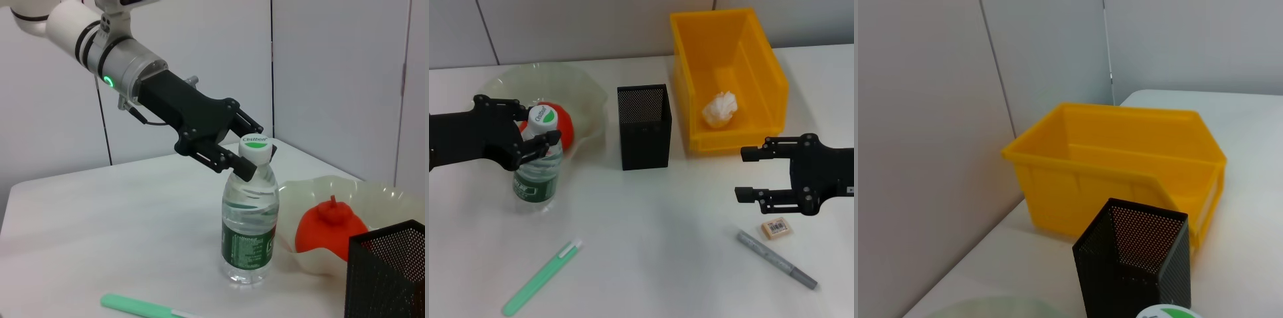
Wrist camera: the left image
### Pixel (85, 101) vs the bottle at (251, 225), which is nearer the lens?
the bottle at (251, 225)

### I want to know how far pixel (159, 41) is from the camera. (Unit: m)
0.836 metres

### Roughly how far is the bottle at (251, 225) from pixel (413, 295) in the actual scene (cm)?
17.6 centimetres

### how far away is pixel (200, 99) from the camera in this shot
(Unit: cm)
39.1 centimetres

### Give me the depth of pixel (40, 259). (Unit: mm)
543 millimetres

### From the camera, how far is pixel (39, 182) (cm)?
80.6 centimetres

